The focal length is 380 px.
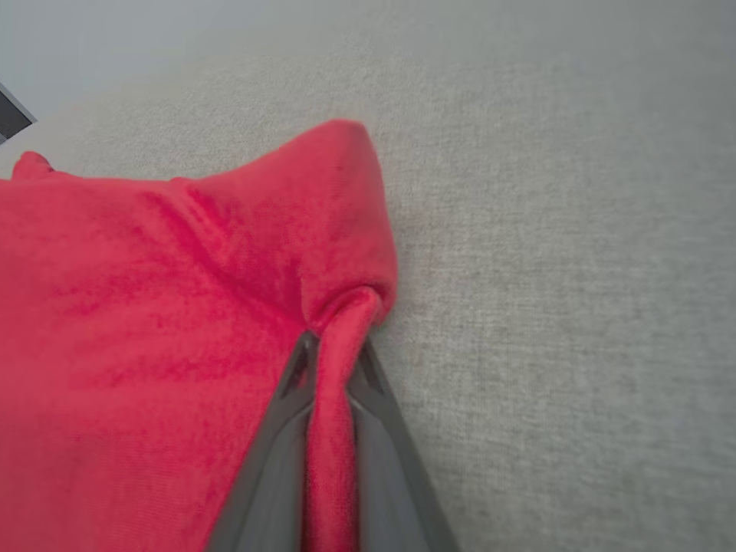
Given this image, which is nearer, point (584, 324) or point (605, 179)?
point (584, 324)

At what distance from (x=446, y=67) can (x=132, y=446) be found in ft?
0.606

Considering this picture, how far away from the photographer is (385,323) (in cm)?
10.3

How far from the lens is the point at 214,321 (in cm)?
10.3

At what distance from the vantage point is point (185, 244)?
11.1 cm

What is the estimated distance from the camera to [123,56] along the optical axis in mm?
655

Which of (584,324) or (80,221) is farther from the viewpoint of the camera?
(80,221)

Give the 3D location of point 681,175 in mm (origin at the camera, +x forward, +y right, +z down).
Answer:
(105, 80, -26)

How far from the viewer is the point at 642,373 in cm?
8.1

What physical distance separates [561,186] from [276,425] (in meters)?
0.100

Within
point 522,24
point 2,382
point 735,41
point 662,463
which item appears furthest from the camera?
point 522,24

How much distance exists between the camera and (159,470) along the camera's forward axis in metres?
0.083

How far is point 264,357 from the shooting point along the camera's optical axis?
0.096 meters

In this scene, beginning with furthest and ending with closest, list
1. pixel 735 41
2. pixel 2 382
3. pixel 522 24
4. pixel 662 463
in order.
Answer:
pixel 522 24, pixel 735 41, pixel 2 382, pixel 662 463

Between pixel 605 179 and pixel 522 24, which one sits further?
pixel 522 24

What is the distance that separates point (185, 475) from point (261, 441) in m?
0.036

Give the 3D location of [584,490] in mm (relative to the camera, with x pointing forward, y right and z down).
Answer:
(73, 42, 41)

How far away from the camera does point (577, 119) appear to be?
12.9cm

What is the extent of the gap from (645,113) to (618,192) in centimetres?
3.4

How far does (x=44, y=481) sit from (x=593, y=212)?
16.1cm

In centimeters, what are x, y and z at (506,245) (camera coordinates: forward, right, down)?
(10.7, 3.7, -0.8)

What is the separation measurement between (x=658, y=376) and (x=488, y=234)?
0.051m

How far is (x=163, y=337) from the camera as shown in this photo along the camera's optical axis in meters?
0.102
